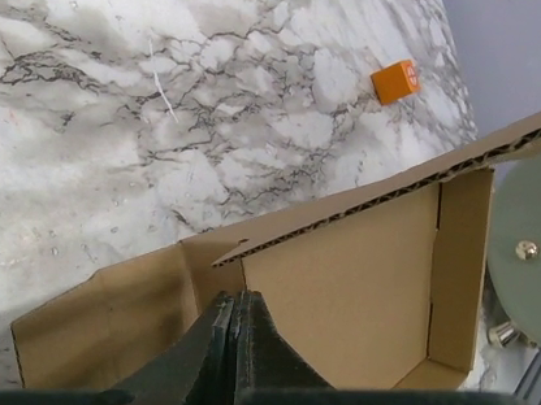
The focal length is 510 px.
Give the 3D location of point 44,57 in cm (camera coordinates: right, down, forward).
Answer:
(-8.7, -5.6, 19.8)

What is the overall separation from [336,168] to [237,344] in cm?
27.1

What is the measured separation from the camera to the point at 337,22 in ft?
1.39

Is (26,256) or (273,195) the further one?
(273,195)

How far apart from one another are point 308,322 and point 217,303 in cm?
9.9

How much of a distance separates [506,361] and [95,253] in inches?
20.18

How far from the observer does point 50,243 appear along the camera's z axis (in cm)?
17.9

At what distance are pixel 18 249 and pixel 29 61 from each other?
2.86 inches

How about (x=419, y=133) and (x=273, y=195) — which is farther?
(x=419, y=133)

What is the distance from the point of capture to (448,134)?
589 millimetres

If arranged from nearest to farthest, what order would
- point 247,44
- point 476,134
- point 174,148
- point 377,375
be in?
point 174,148 → point 377,375 → point 247,44 → point 476,134

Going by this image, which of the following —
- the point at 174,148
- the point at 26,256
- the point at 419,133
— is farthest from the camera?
the point at 419,133

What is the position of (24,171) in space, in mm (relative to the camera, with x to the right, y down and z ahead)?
(-87, -11, 179)

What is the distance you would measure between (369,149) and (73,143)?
26.4cm

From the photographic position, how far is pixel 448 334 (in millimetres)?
302

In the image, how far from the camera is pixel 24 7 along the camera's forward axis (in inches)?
7.75

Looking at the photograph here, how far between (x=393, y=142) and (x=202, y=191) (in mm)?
255

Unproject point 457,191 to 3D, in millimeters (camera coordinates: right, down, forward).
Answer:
(105, -6, 290)

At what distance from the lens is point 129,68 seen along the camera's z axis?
23.2cm

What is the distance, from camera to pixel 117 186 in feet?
0.68

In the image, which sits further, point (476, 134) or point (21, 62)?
point (476, 134)

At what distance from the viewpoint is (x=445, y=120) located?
593 millimetres

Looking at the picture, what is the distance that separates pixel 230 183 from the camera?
0.872 ft
